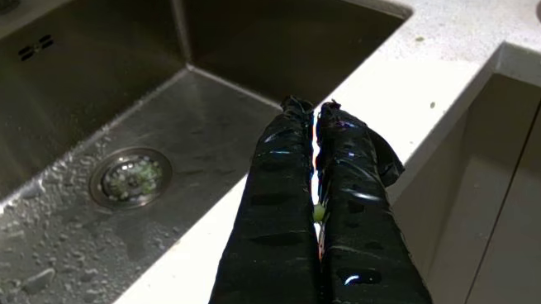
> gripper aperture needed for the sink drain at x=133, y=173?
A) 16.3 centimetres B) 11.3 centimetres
B) 11.3 centimetres
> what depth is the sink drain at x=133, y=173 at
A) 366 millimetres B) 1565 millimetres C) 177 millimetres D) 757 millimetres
D) 757 millimetres
